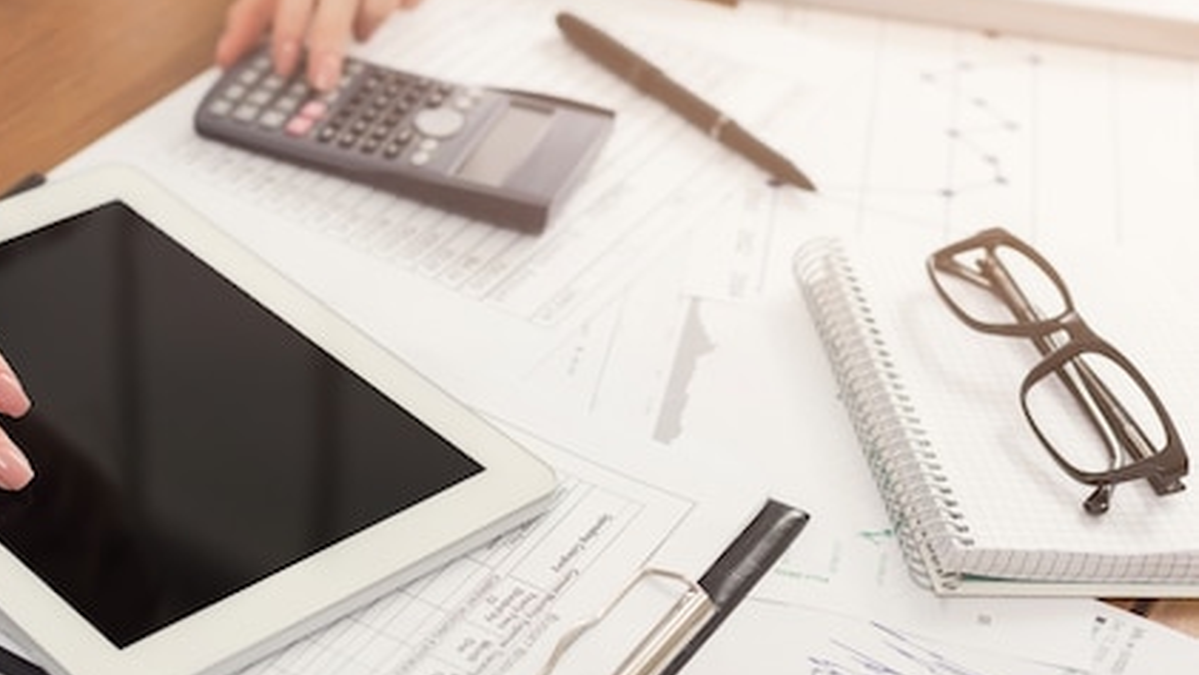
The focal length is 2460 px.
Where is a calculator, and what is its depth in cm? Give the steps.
Location: (414, 135)
Opposite edges: (203, 101), (590, 163)
Apparent size = sqrt((590 - 203)^2 + (163 - 101)^2) = 392 px
Actual size ≈ 15.4 cm
Depth = focal length * actual size / apparent size = 2460 * 15.4 / 392 = 96.6 cm
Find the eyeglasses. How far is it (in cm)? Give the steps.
Location: (1066, 368)
Opposite edges: (964, 240), (1163, 491)
Apparent size = sqrt((1163 - 964)^2 + (491 - 240)^2) = 320 px
Actual size ≈ 10.8 cm
Depth = focal length * actual size / apparent size = 2460 * 10.8 / 320 = 83.0 cm
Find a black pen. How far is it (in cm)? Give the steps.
Location: (676, 98)
Opposite edges: (556, 15), (813, 189)
Apparent size = sqrt((813 - 556)^2 + (189 - 15)^2) = 310 px
Actual size ≈ 12.7 cm
Depth = focal length * actual size / apparent size = 2460 * 12.7 / 310 = 100.8 cm
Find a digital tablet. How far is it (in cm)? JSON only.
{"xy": [189, 448], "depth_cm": 79.6}
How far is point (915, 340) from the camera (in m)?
0.854
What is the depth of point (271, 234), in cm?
93.1
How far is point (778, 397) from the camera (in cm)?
85.6
